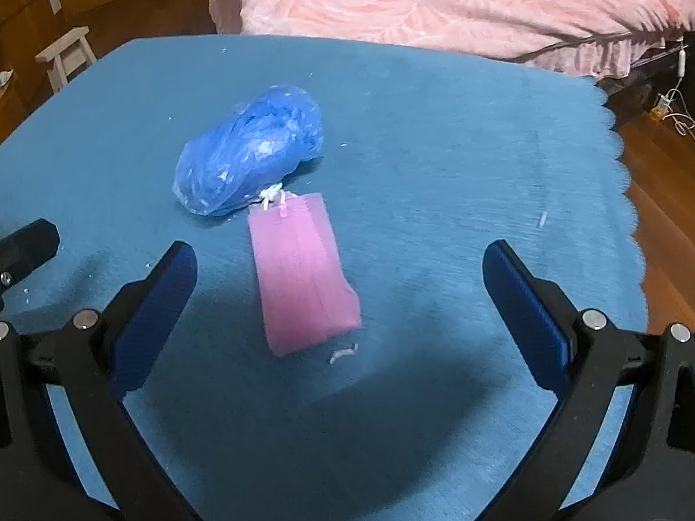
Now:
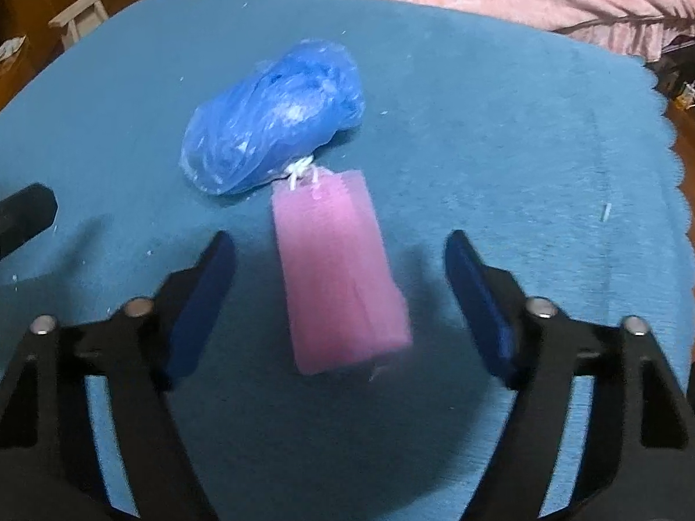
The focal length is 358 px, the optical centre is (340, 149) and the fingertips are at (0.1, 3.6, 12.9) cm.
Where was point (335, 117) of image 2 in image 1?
[298, 150]
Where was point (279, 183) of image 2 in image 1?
[254, 206]
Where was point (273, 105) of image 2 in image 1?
[247, 141]
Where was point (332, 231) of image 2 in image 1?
[295, 242]
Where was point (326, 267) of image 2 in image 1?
[290, 270]
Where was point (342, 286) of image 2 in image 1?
[303, 285]
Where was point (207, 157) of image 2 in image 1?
[195, 185]
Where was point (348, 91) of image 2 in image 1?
[308, 128]
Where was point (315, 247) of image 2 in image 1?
[282, 255]
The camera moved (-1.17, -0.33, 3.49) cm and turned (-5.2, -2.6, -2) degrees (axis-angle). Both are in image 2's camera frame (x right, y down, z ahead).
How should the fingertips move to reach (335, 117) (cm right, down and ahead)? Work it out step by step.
Same point in image 1: (298, 150)
Lens distortion: small
Without the rotation = (298, 150) rotated by (5.2, 2.6, 2) degrees = (315, 116)
Shift in x = 315 - 335 = -20 px
Pixels from centre = 315 - 340 = -25 px
Depth = (focal length * move right - pixels from centre * move ahead) / shift = (358 * (-1.17) - (-25) * 3.49) / (-20) = (-418.86 - (-87.25)) / (-20) = -331.61 / (-20) = 16.6 cm
Right of the camera = (x - centre x) * depth / focal length = (335 - 340) * 16.6 / 358 = -0.2 cm
Down from the camera = (y - centre y) * depth / focal length = (117 - 149) * 16.6 / 358 = -1.5 cm
Offset = (right, down, depth) - fingertips = (-0.2, -1.5, 16.6) - (0.1, 3.6, 12.9) = (-0.3, -5.1, 3.7) cm
If I closed now, would that point be between the fingertips? no
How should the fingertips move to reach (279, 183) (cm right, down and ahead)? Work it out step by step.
Same point in image 1: (254, 206)
Lens distortion: too large to triangulate
Estimated depth ≈ 16.6 cm
Right of the camera = (x - centre x) * depth / focal length = (279 - 340) * 16.6 / 358 = -2.8 cm
Down from the camera = (y - centre y) * depth / focal length = (183 - 149) * 16.6 / 358 = 1.6 cm
Offset = (right, down, depth) - fingertips = (-2.8, 1.6, 16.6) - (0.1, 3.6, 12.9) = (-2.9, -2.0, 3.7) cm
If I closed now, would that point be between the fingertips? no
